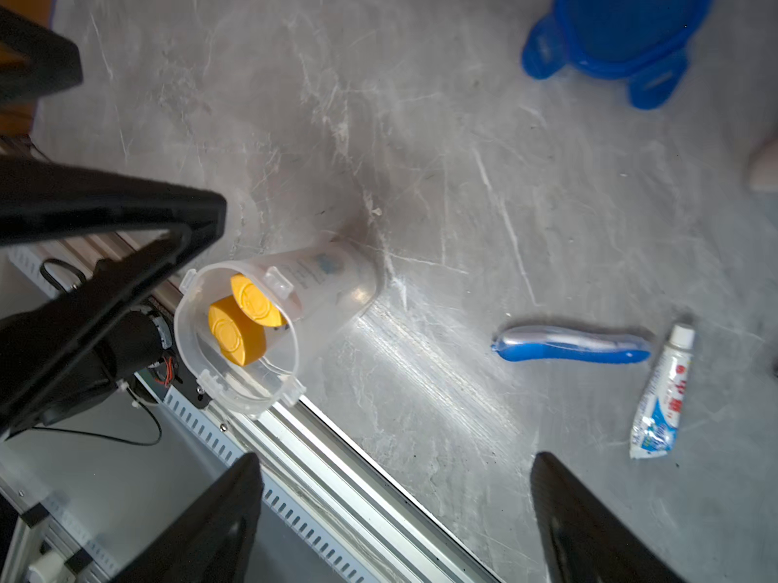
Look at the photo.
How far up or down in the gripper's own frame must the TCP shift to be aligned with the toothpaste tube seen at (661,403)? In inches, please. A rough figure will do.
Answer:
Down by 4 in.
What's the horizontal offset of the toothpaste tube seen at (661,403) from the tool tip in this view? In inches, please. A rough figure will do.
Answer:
Right by 8 in.
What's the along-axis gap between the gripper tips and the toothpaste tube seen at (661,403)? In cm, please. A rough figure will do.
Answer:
Approx. 12 cm.
